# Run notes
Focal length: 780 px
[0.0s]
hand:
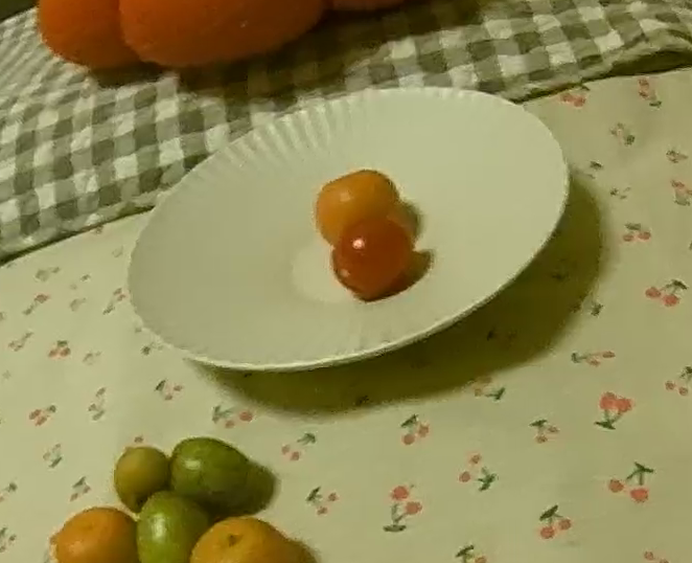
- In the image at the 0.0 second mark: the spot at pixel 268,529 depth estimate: 25.1 cm
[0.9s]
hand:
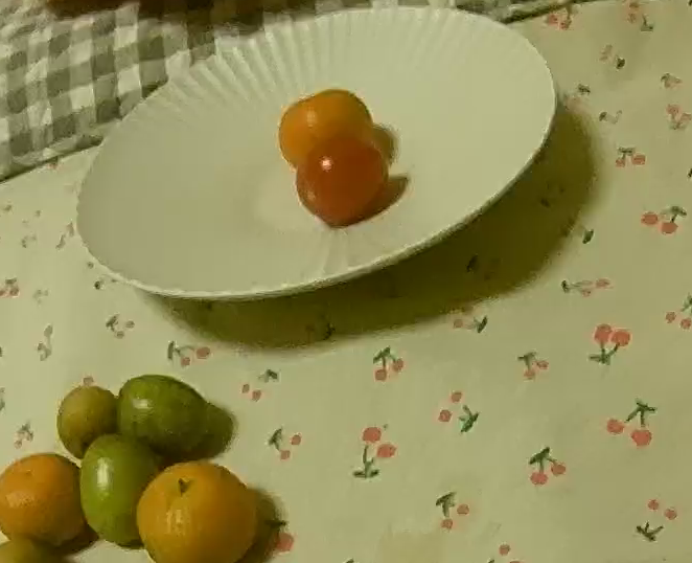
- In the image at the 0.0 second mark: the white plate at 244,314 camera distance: 35.2 cm
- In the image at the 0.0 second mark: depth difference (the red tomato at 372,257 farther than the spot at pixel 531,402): 5.3 cm
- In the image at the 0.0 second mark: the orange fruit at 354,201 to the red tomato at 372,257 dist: 3.9 cm
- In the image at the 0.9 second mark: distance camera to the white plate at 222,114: 38.7 cm
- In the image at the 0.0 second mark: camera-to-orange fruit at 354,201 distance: 36.6 cm
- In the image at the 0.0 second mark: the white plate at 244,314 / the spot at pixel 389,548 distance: 13.7 cm
